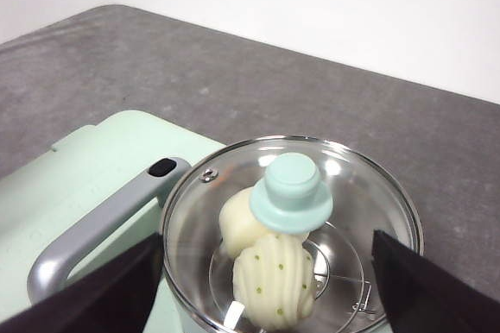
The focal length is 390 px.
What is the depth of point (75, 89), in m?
0.626
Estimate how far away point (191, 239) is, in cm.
25.7
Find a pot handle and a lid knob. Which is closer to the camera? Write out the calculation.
Pot handle: pixel (52, 267), depth: about 23.7 cm
Lid knob: pixel (290, 200), depth: about 20.7 cm
Compare the depths: 20.7 < 23.7
Closer: lid knob
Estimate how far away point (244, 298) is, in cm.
23.2
